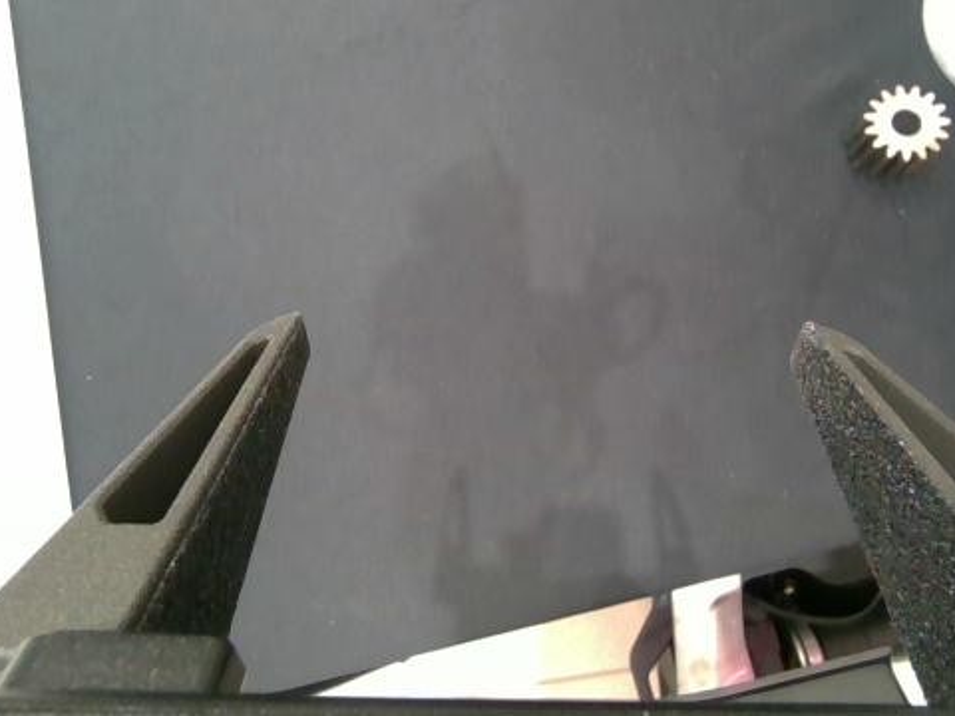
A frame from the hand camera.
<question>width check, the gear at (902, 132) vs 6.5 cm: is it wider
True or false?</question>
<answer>False</answer>
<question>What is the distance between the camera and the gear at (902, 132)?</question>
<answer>The gear at (902, 132) sits about 33.7 cm away.</answer>
